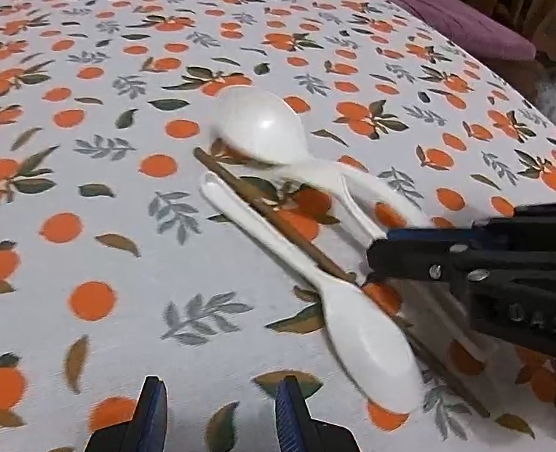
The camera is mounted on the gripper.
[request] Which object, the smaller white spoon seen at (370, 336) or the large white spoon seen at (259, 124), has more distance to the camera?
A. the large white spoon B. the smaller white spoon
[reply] A
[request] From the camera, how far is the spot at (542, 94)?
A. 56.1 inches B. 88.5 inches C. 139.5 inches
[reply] A
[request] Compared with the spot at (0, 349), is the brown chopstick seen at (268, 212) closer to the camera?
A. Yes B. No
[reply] B
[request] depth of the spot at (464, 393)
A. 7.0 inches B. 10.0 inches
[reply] A
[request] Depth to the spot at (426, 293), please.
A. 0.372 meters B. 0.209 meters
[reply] B
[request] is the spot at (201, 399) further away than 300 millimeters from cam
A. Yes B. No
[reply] B
